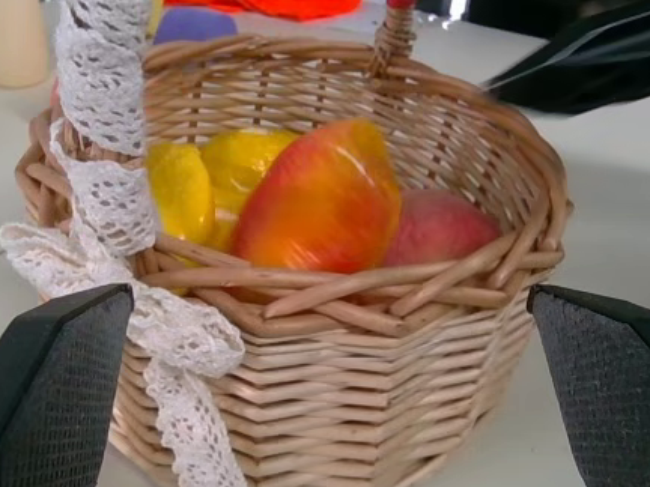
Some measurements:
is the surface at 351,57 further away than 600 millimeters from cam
no
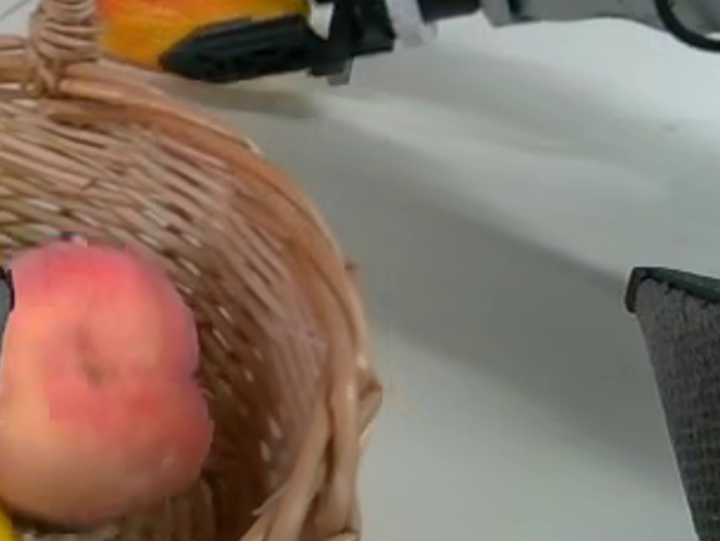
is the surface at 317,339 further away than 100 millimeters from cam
yes
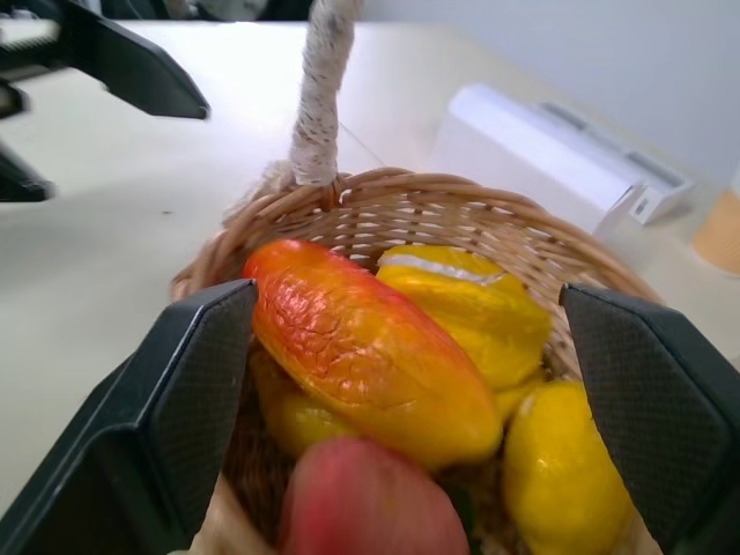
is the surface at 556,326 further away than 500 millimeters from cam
no
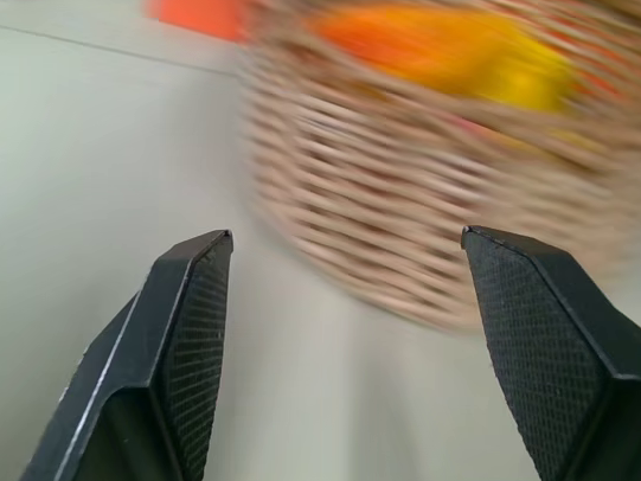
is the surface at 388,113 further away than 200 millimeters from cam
no
